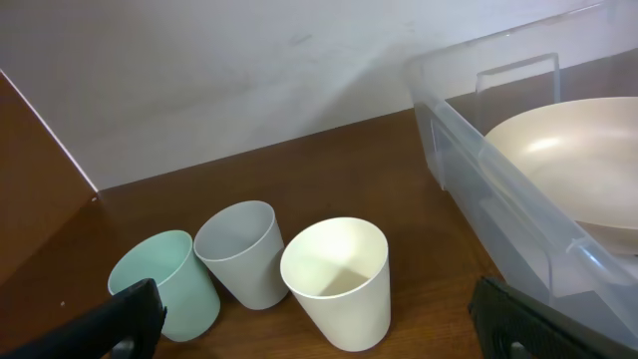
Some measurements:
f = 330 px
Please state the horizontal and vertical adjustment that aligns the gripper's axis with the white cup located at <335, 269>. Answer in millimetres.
right 13 / down 117
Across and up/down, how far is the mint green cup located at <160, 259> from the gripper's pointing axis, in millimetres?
left 158 / down 140
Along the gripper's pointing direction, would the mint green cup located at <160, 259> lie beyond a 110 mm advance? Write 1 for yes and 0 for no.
1
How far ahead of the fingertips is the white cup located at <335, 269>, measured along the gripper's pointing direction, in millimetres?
143
